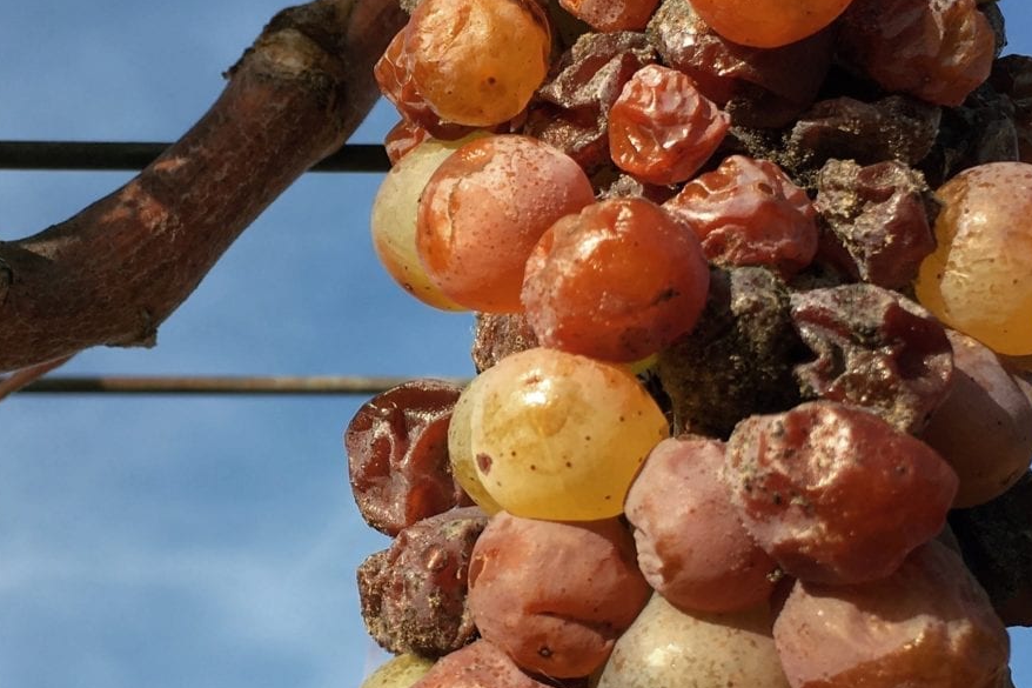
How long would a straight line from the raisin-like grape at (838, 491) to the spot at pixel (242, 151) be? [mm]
about 87 millimetres

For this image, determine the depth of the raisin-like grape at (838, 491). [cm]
about 15.1 centimetres

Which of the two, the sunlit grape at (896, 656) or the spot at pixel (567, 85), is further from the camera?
the spot at pixel (567, 85)

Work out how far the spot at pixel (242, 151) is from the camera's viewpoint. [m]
about 0.226 metres

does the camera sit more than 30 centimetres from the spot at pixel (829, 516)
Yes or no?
no

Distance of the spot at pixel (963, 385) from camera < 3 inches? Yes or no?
no

